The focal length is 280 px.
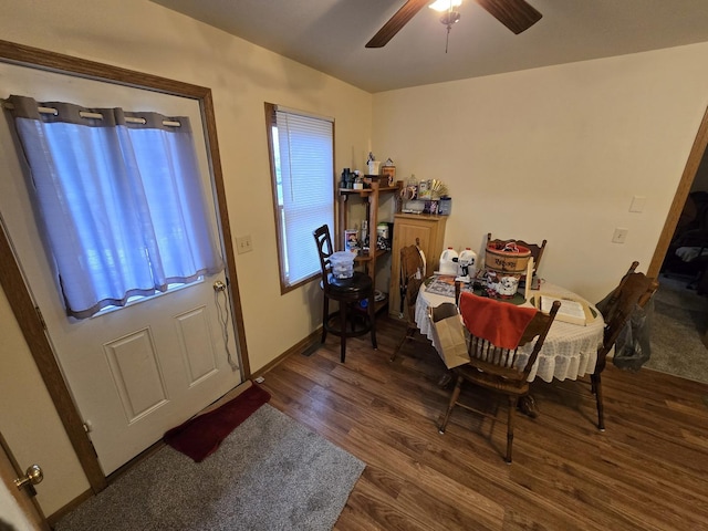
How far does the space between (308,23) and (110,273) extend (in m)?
1.64

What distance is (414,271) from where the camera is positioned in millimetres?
2357

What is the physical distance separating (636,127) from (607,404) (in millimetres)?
1974

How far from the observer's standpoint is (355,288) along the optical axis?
2.35 metres

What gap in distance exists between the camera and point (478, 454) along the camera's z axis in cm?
165

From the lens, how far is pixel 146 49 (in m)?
1.33

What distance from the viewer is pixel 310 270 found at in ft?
8.59

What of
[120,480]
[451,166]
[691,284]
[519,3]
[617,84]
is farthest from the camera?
[691,284]

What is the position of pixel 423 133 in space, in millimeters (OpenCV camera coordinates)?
(683, -1306, 2746)

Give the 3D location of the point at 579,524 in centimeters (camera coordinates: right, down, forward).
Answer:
(107, 123, 132)

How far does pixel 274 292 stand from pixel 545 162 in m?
2.47

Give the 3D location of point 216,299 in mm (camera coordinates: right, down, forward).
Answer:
(-923, 226, 1863)

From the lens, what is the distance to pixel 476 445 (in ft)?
5.59

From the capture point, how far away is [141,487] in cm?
148

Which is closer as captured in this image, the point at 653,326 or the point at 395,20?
the point at 395,20

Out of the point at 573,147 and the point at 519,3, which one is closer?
the point at 519,3

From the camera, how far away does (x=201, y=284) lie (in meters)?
1.76

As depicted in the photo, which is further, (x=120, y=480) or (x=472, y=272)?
(x=472, y=272)

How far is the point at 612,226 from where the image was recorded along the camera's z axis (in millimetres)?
2166

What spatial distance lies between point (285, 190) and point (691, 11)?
2447mm

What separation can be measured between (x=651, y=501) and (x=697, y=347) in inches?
80.7

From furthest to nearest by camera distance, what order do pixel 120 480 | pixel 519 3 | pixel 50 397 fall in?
pixel 120 480, pixel 50 397, pixel 519 3

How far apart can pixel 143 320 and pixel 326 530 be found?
4.61ft
